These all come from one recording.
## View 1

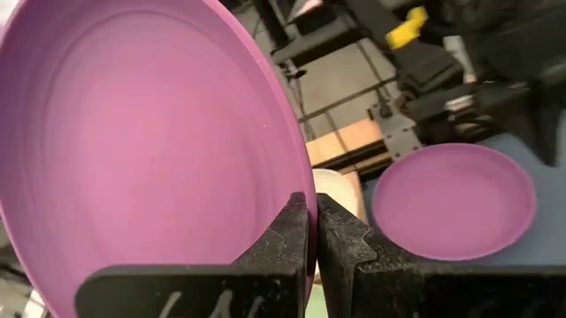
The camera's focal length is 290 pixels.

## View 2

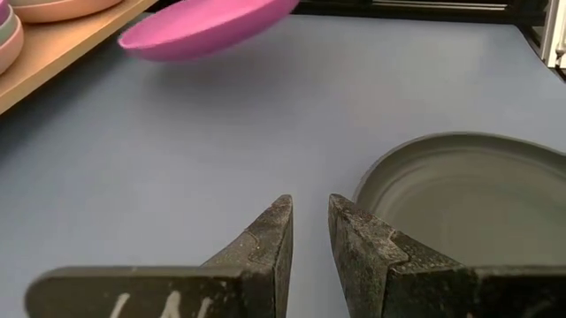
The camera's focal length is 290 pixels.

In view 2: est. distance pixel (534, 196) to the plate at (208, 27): 28 cm
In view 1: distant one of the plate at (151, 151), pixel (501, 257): Pixel (501, 257)
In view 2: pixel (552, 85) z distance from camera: 31 cm
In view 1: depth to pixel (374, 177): 51 cm
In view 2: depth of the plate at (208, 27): 23 cm
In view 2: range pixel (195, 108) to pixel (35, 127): 16 cm
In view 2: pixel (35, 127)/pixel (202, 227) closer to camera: Pixel (202, 227)
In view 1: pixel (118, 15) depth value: 13 cm
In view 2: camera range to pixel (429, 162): 23 cm
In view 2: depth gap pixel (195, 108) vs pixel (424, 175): 7 cm
